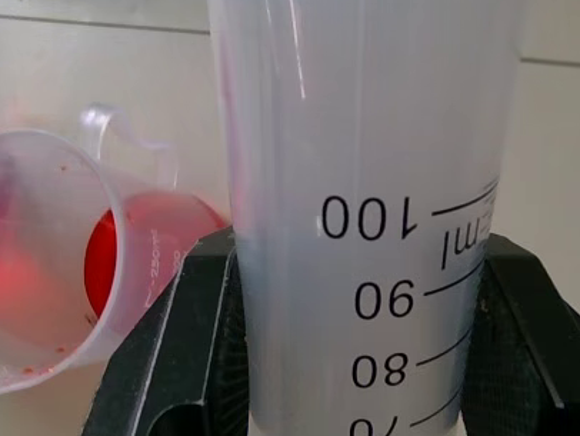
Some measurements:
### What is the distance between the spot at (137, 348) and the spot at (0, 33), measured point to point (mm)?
316

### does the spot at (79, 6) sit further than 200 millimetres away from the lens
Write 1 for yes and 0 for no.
1

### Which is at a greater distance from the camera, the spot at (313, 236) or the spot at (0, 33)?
spot at (0, 33)

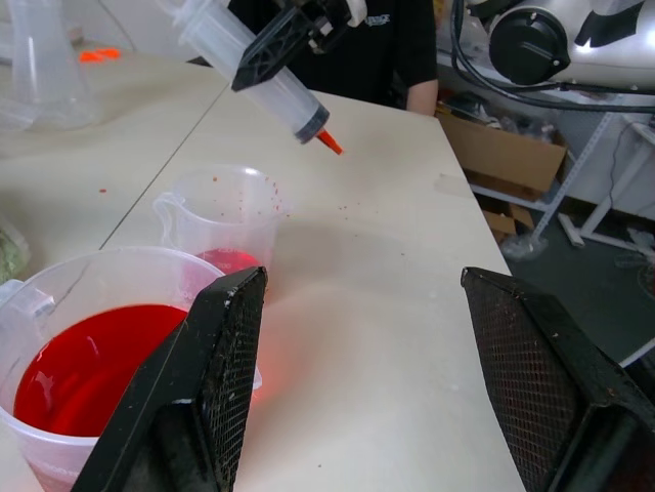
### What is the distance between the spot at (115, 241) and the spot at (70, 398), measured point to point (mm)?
175

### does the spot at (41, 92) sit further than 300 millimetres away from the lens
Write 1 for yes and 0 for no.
1

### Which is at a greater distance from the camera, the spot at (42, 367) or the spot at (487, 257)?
spot at (487, 257)

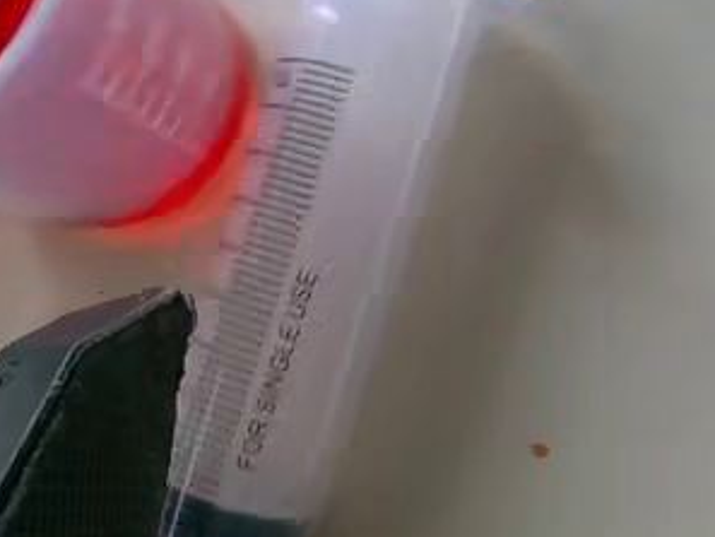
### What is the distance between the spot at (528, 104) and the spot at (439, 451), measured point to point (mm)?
81

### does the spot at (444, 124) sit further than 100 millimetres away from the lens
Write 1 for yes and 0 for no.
1

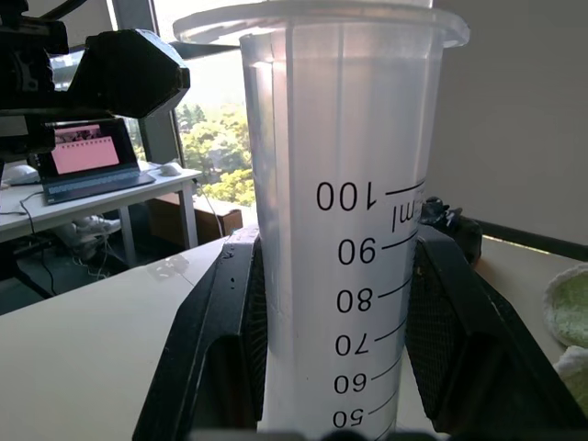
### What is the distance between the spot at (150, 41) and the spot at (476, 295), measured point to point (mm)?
134

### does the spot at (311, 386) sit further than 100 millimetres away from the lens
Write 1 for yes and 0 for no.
0

